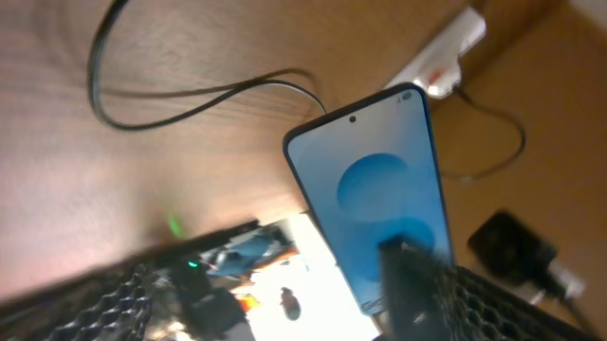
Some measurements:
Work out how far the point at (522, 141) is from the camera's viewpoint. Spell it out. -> seventy centimetres
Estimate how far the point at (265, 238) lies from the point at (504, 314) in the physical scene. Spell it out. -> two hundred sixty-eight centimetres
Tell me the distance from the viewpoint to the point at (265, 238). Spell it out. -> two hundred sixty-six centimetres
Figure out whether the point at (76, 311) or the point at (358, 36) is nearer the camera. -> the point at (76, 311)
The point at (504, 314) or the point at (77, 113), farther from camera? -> the point at (77, 113)
